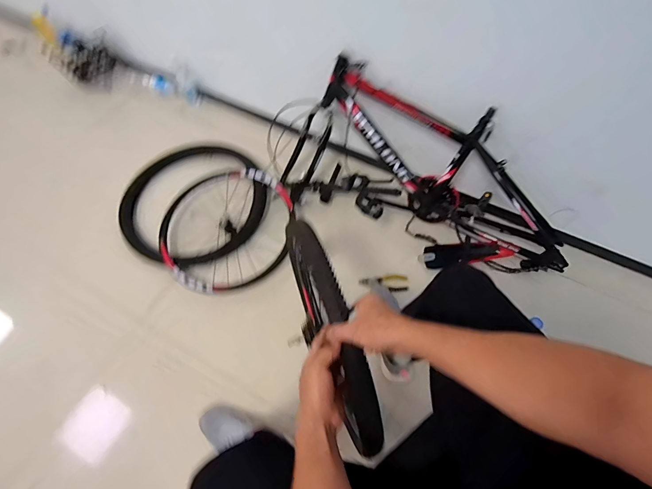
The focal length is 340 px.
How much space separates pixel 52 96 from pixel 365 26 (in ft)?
4.783

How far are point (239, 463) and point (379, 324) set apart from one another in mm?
313

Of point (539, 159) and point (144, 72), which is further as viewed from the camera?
point (144, 72)

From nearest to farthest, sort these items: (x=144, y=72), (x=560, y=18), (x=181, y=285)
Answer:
(x=560, y=18) < (x=181, y=285) < (x=144, y=72)

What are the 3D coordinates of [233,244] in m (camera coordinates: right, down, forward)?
(-0.320, -0.001, 1.190)

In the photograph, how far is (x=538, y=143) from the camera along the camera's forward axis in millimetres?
953

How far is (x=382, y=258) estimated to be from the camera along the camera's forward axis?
4.180ft

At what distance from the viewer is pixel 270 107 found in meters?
1.412

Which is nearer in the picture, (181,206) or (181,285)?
(181,285)

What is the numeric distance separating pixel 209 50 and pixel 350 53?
0.541 meters

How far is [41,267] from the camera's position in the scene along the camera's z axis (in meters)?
1.143

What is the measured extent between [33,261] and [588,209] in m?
1.821

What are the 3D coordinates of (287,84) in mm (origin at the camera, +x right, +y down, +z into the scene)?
(-141, -588, 1267)

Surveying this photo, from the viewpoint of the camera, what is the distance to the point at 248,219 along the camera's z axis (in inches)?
48.47

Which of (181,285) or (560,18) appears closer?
(560,18)

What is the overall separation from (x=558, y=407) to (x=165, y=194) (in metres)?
1.299

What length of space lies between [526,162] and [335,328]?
85.1 cm

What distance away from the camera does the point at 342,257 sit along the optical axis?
49.41 inches

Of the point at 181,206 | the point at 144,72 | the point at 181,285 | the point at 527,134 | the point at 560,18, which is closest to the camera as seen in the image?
the point at 560,18

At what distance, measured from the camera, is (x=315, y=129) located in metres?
1.344

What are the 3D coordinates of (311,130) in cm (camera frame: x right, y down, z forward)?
(-5.8, -45.0, 135.2)

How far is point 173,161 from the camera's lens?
4.488ft

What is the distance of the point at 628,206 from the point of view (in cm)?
100.8
